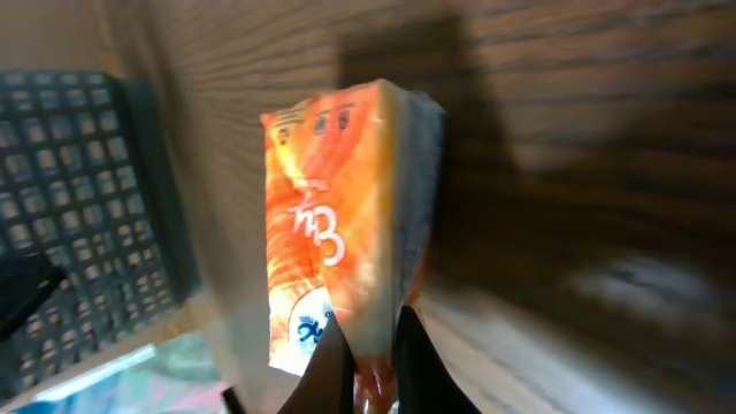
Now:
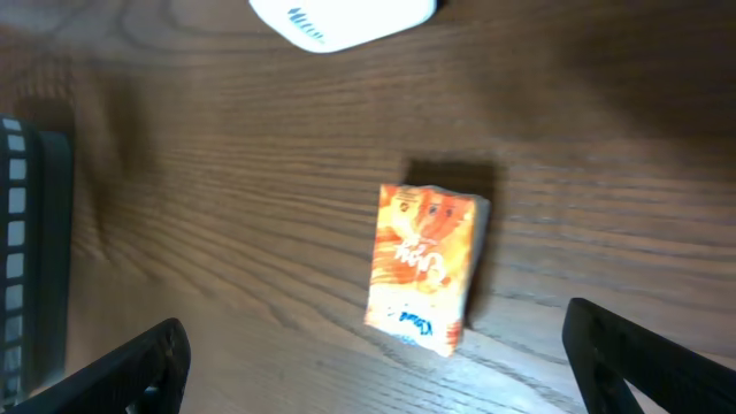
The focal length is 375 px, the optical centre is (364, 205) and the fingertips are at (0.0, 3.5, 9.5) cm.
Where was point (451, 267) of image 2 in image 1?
[355, 229]
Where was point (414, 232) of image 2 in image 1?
[303, 178]
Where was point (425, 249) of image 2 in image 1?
[312, 202]
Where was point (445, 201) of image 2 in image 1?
[337, 101]
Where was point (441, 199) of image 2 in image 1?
[331, 100]
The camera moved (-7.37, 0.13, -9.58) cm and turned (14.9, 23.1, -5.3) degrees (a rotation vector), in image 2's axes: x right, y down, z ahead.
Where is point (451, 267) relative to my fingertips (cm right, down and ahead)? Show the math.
In image 1: (355, 229)
Lens distortion: small
With the camera's turn undone = (355, 229) rotated by (-14.9, -23.1, 5.3) degrees = (180, 331)
Parallax in x = 180 - 451 = -271 px
Pixels from centre = 180 - 364 = -184 px
Depth = (focal length · move right - pixels from centre · move ahead) / parallax = (375 · (-7.37) - (-184) · (-9.58)) / (-271) = (-2763.75 - 1762.72) / (-271) = -4526.47 / (-271) = 16.7 cm
Right of the camera = (x - centre x) · depth / focal length = (451 - 364) · 16.7 / 375 = 3.9 cm
Down from the camera = (y - centre y) · depth / focal length = (267 - 205) · 16.7 / 375 = 2.8 cm
From the fingertips = (right, down, depth) - fingertips = (3.9, 2.8, 16.7) - (0.0, 3.5, 9.5) = (3.9, -0.7, 7.2) cm
If I closed now, would that point be between the fingertips? no
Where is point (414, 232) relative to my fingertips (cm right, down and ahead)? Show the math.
In image 1: (303, 178)
Lens distortion: small
With the camera's turn undone = (303, 178) rotated by (-14.9, -23.1, 5.3) degrees = (122, 267)
Parallax in x = 122 - 414 = -292 px
Pixels from centre = 122 - 364 = -242 px
Depth = (focal length · move right - pixels from centre · move ahead) / parallax = (375 · (-7.37) - (-242) · (-9.58)) / (-292) = (-2763.75 - 2318.36) / (-292) = -5082.11 / (-292) = 17.4 cm
Right of the camera = (x - centre x) · depth / focal length = (414 - 364) · 17.4 / 375 = 2.3 cm
Down from the camera = (y - centre y) · depth / focal length = (232 - 205) · 17.4 / 375 = 1.3 cm
From the fingertips = (right, down, depth) - fingertips = (2.3, 1.3, 17.4) - (0.0, 3.5, 9.5) = (2.3, -2.2, 7.9) cm
If I closed now, would that point be between the fingertips? no
